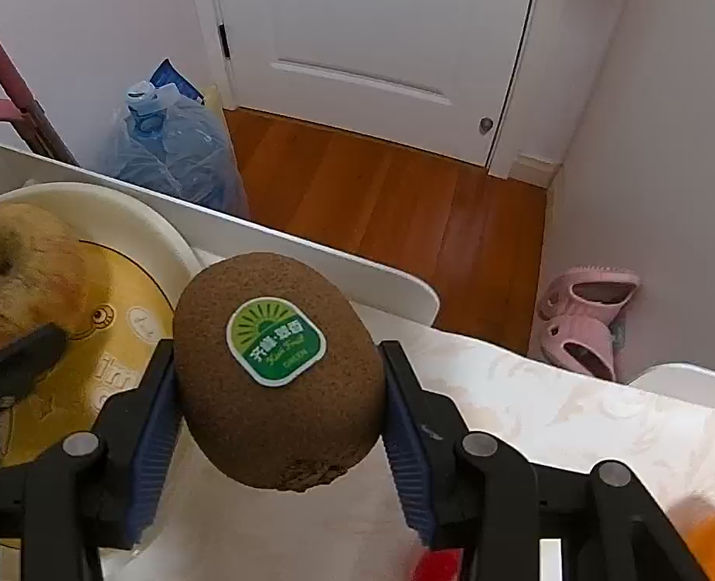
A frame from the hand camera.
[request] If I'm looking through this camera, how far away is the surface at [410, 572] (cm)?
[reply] It's about 16.6 cm away.
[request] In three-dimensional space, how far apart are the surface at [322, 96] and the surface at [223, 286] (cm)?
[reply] That's roughly 122.9 cm.
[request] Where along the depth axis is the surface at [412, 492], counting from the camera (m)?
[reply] Maybe 0.083 m.
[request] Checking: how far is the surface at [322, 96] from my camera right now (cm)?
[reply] Estimated at 121.8 cm.
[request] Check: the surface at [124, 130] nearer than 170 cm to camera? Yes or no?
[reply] yes
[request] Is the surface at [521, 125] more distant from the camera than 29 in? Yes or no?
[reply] yes
